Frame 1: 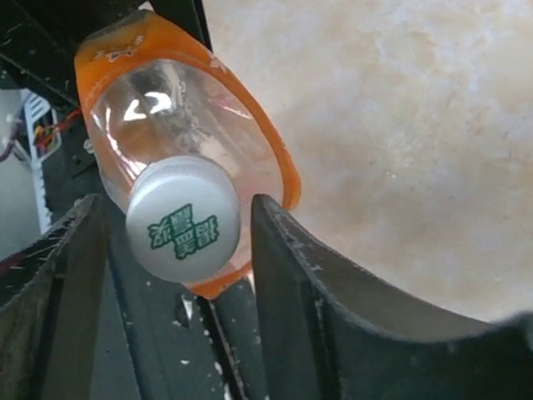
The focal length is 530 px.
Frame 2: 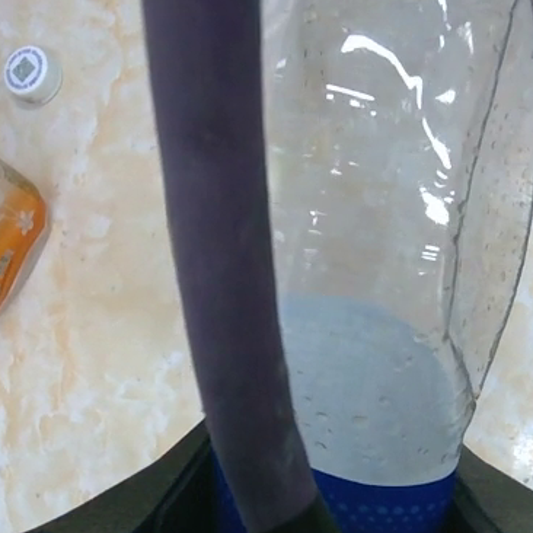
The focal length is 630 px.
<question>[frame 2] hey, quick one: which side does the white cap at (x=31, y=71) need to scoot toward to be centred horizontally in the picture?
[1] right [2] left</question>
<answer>[1]</answer>
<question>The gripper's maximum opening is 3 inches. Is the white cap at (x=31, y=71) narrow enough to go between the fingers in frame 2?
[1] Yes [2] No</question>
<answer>[1]</answer>
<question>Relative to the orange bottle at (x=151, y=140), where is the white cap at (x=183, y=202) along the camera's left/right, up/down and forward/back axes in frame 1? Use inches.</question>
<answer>Right 0.4 inches; down 0.6 inches; back 1.2 inches</answer>
